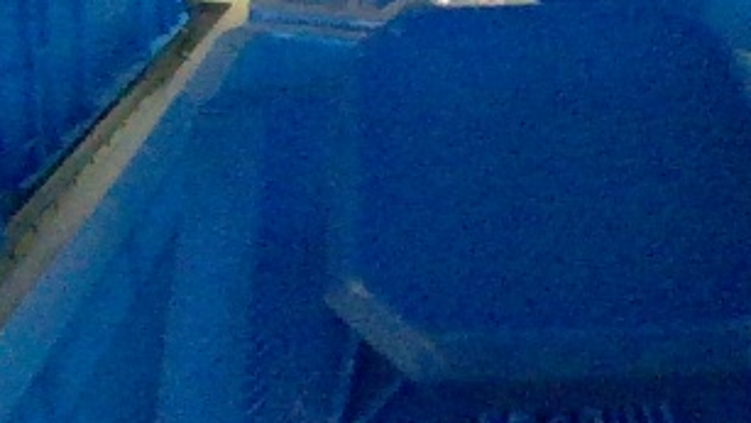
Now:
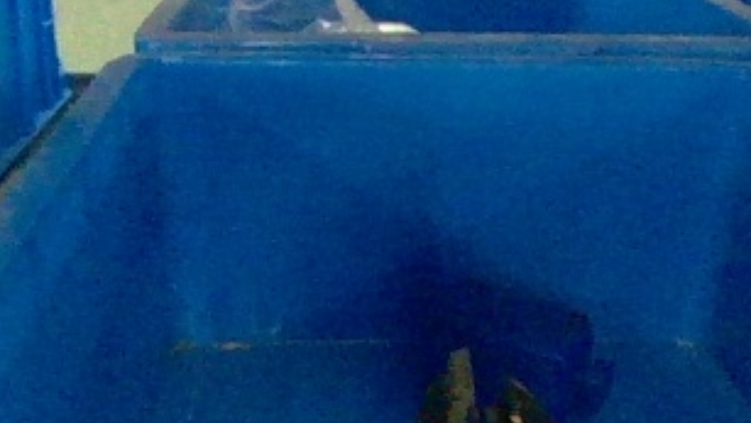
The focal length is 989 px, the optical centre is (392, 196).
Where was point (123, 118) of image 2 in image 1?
[229, 97]
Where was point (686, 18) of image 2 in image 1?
out of view
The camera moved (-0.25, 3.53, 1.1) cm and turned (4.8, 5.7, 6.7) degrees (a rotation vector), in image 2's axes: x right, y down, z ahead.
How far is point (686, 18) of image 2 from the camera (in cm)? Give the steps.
Same point in image 1: out of view, so can't triangulate
Estimated depth ≈ 66.1 cm
